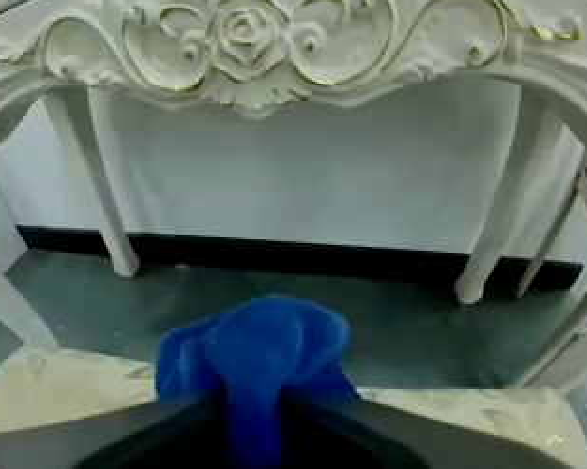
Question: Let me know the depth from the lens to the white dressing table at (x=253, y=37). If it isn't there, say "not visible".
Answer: 4.5 inches

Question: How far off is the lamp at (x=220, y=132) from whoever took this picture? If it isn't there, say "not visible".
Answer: not visible

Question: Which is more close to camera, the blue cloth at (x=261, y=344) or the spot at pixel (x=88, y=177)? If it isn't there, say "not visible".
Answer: the blue cloth at (x=261, y=344)

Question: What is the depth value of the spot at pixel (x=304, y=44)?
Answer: 4.8 inches

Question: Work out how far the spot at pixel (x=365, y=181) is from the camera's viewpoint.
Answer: 24.7 inches

